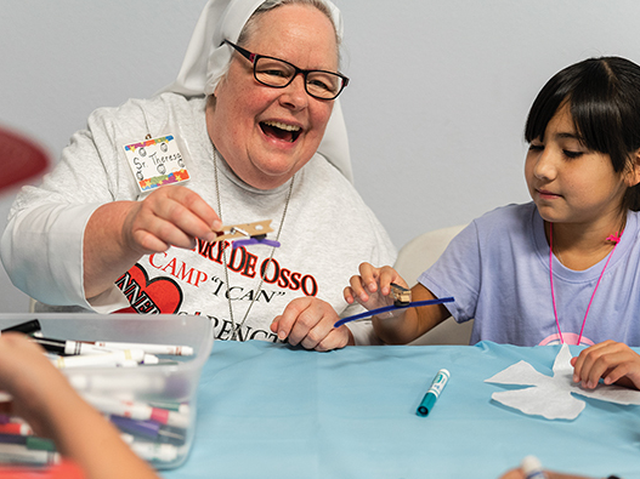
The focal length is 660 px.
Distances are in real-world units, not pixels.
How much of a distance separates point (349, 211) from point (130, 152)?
23.2 inches

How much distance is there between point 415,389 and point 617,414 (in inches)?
11.4

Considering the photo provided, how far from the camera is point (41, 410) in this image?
632mm

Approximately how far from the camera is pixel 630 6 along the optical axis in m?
2.37

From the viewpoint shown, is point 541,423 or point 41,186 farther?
point 41,186

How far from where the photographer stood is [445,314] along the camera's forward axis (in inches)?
66.1

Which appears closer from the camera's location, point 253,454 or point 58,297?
point 253,454

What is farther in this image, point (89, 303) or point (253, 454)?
point (89, 303)

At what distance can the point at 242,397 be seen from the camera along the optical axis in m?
0.99

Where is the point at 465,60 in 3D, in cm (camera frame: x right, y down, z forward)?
(51, -64, 236)

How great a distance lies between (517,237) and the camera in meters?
1.66

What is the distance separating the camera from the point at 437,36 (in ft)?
7.67

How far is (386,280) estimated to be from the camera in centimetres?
134

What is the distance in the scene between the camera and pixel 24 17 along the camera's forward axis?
7.18ft

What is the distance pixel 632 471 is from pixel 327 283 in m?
0.91

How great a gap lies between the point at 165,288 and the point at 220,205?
0.27 meters

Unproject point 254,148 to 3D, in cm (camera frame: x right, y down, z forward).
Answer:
(-16, -22, 157)

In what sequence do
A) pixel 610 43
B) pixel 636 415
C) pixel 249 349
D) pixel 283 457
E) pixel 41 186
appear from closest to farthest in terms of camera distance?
pixel 283 457, pixel 636 415, pixel 249 349, pixel 41 186, pixel 610 43

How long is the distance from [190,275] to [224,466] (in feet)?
2.56

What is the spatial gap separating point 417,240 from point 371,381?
0.84 meters

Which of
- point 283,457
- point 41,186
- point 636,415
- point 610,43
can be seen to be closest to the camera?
point 283,457

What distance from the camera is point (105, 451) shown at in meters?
0.60

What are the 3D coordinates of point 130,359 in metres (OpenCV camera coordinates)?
(-0.25, 0.16, 0.87)
